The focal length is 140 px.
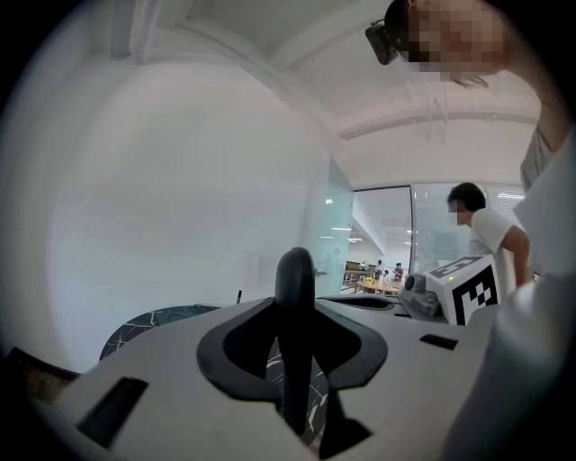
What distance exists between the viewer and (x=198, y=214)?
643 millimetres

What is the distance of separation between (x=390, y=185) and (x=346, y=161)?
0.820 metres

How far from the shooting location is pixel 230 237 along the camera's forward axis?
778mm

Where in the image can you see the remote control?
(294,342)

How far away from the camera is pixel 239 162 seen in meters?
0.787

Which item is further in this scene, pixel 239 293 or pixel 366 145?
pixel 366 145

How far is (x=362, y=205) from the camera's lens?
8.163 ft

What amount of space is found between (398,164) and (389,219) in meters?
1.208

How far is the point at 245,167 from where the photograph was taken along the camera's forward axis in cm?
81.5

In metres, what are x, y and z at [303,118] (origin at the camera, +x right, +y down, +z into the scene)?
(0.203, -1.458, 1.463)

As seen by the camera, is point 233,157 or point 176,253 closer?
point 176,253

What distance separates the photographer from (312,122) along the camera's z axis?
1585 millimetres

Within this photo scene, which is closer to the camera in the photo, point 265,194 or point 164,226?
point 164,226

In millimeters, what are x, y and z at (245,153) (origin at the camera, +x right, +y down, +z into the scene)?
(-283, -510, 805)

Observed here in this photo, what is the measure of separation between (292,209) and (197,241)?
2.489ft

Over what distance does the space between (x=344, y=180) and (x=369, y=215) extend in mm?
1434

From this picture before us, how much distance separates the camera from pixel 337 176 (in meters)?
1.530

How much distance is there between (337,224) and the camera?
158.8 cm
